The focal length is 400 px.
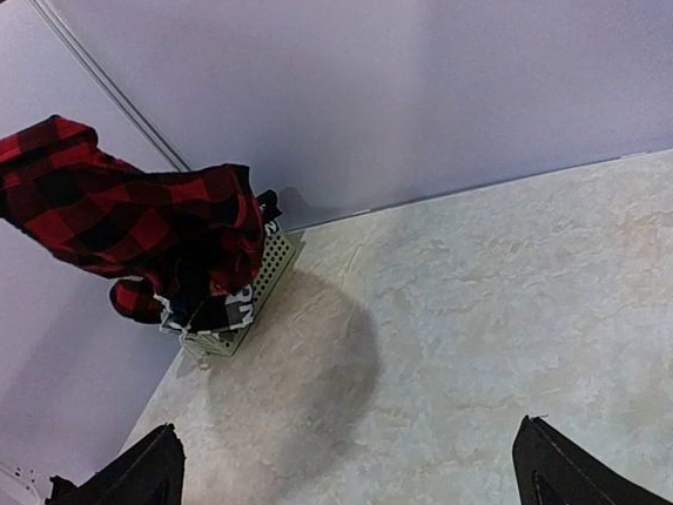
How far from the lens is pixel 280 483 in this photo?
1.440 feet

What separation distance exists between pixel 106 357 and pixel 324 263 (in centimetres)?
53.8

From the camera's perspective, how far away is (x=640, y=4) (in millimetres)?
308

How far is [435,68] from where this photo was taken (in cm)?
51.3

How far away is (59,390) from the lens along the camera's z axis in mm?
680

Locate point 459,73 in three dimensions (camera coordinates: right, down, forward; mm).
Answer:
(171, -249, 501)

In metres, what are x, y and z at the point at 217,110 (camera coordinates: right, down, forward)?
(-0.245, -0.290, 0.765)

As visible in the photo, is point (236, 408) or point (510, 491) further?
point (236, 408)

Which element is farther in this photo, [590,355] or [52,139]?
[590,355]

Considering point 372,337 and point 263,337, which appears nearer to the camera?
point 372,337

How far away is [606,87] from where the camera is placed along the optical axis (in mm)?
409

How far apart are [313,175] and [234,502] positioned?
1.974 ft

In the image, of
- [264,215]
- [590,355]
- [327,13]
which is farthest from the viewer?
[264,215]

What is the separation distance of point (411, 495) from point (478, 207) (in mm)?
418

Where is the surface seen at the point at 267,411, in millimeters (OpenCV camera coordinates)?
(-102, 233, 551)

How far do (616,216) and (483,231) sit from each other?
191 millimetres

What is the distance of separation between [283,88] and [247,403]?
0.528 m

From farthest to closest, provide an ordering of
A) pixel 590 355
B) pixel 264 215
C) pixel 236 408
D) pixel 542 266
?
pixel 264 215
pixel 236 408
pixel 542 266
pixel 590 355

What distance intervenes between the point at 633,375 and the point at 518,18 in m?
0.422

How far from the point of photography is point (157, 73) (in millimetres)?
746

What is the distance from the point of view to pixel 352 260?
695 mm

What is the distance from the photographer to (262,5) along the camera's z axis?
1.764 ft

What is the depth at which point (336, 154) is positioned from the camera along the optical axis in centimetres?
72.4
